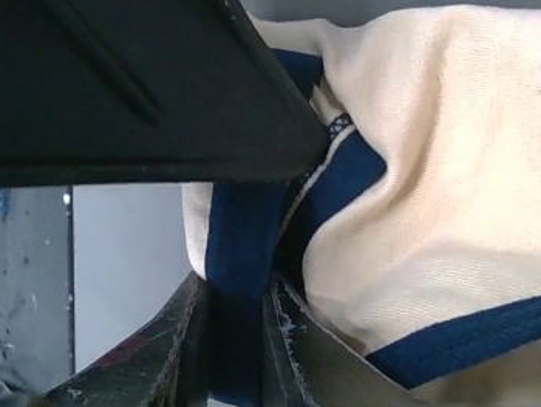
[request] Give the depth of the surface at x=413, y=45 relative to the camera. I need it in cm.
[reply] Roughly 11.3 cm.
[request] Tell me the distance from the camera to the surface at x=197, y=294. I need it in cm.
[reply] Roughly 12.2 cm.
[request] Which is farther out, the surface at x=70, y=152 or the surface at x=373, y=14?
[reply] The surface at x=373, y=14.
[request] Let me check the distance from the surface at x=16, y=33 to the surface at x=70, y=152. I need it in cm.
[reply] Roughly 1.9 cm.
